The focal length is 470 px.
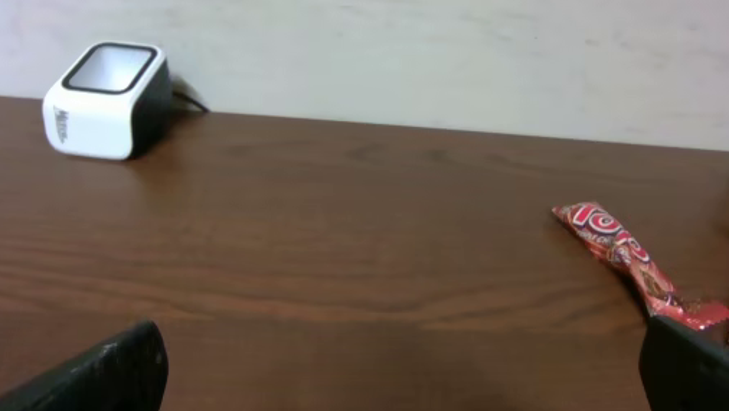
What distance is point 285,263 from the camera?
1.209 ft

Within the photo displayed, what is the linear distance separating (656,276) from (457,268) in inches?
6.20

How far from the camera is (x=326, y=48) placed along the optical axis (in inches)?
21.98

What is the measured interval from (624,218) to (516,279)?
17.0 cm

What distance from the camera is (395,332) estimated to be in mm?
317

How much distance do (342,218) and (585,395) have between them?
0.236 metres

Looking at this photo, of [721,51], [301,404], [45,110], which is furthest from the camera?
[721,51]

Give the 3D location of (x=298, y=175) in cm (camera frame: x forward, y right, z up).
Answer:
(48.3, -6.6, 3.1)

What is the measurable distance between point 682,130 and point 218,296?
621 millimetres

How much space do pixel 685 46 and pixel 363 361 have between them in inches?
21.91

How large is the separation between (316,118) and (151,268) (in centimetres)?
31.1

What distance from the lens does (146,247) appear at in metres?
0.376

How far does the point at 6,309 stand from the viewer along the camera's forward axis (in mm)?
317

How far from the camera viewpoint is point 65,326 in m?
0.308

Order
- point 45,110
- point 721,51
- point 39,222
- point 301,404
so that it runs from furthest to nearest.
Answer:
point 721,51 > point 45,110 > point 39,222 > point 301,404

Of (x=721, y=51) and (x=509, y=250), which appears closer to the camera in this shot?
(x=509, y=250)

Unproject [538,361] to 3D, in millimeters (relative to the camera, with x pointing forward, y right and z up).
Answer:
(302, 114, -102)

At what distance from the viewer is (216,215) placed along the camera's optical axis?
416mm

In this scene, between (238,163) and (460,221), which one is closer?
(460,221)

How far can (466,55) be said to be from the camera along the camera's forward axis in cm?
56.0

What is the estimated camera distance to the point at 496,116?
600 millimetres

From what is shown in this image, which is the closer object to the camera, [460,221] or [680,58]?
[460,221]

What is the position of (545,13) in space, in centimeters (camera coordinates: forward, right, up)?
(53.2, 21.4, 22.7)
